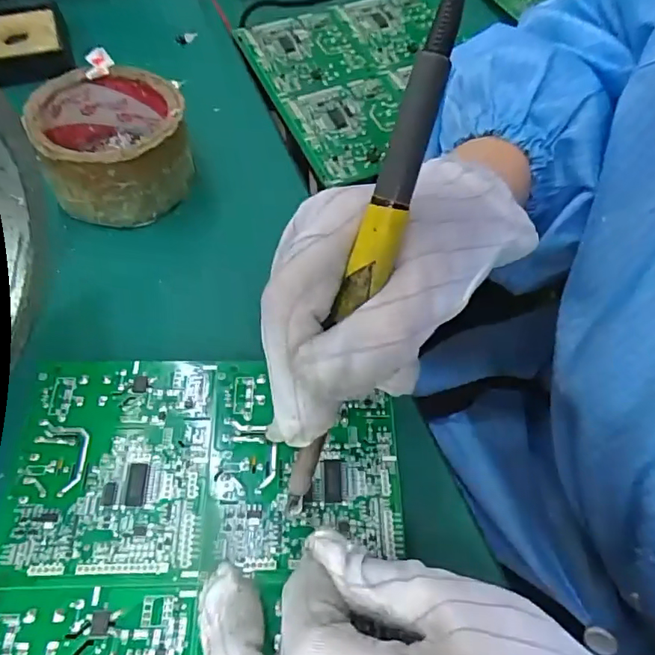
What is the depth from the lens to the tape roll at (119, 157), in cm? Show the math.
Edges: (25, 131), (188, 132)
Real span across the line of sight ≈ 10.0 cm
Span in the image = √((188 - 25)² + (132 - 131)²) = 163 px
Focal length ≈ 530 px
Depth = focal length × real span / span in the image = 530 × 10.0 / 163 = 32.5 cm
